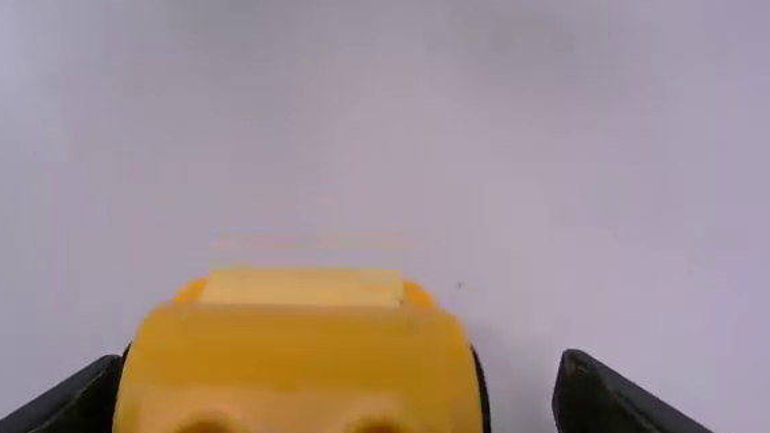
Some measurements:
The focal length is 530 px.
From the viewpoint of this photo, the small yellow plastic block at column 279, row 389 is 6 cm away.
